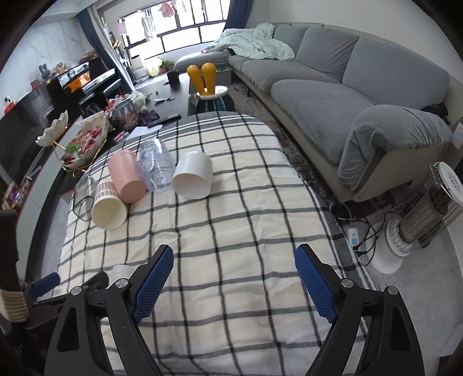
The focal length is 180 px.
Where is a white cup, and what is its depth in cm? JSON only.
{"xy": [192, 179], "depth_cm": 27.4}
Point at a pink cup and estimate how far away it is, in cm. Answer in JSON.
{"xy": [123, 166], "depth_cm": 30.4}
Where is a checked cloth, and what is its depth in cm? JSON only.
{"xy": [235, 310], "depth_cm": 20.1}
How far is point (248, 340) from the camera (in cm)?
17.4
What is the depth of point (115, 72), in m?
1.960
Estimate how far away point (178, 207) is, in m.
0.308
